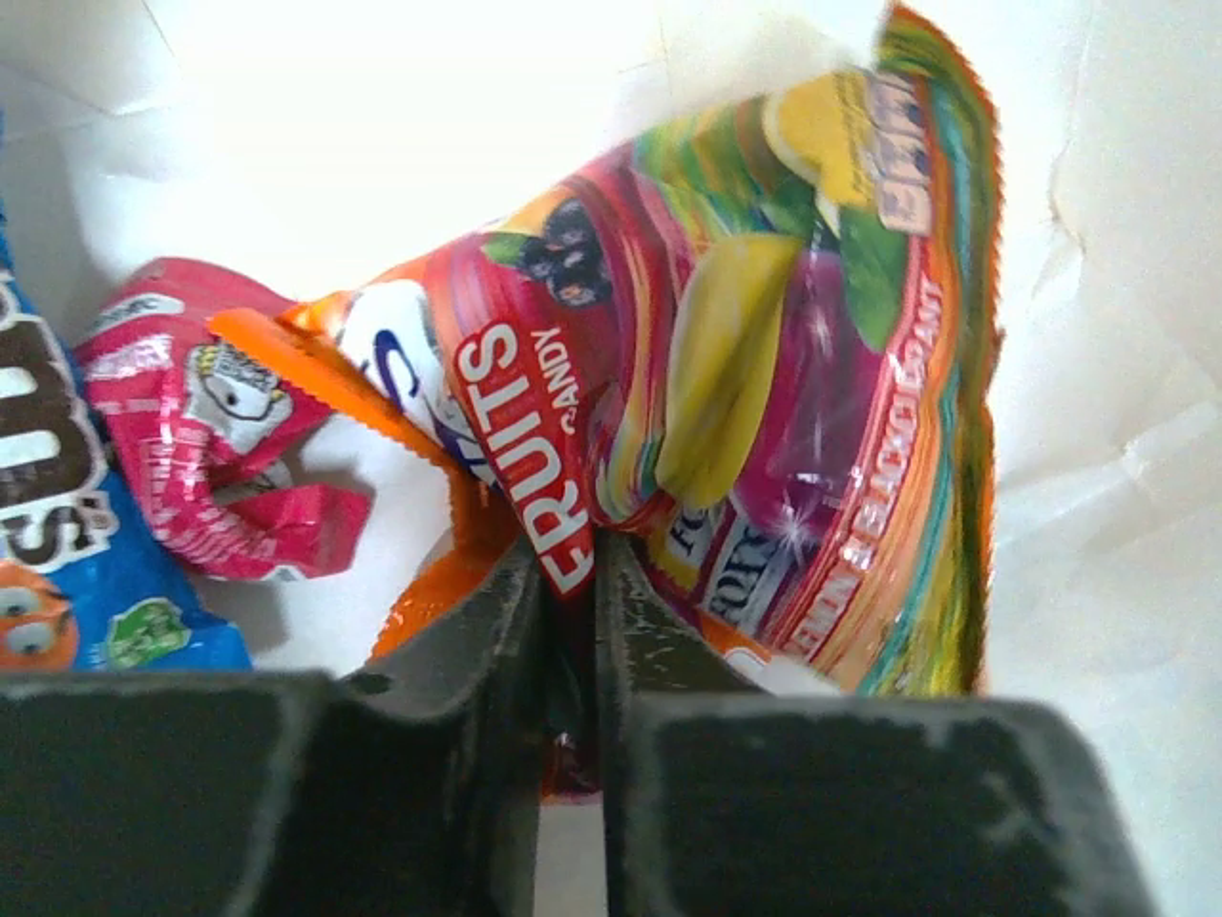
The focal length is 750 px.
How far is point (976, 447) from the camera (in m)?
0.13
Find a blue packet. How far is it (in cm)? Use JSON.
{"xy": [39, 574], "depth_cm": 12.9}
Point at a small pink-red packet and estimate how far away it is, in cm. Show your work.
Pixel: (193, 440)
Edge pixels: (156, 260), (278, 569)
Span in the image = sqrt((278 - 156)^2 + (569 - 260)^2) = 332 px
True span ≈ 6.8 cm
Depth = focal length * true span / span in the image = 750 * 6.8 / 332 = 15.4 cm
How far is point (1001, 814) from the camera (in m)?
0.03
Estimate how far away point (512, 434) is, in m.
0.12
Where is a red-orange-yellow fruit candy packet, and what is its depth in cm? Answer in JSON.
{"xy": [764, 384], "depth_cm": 12.0}
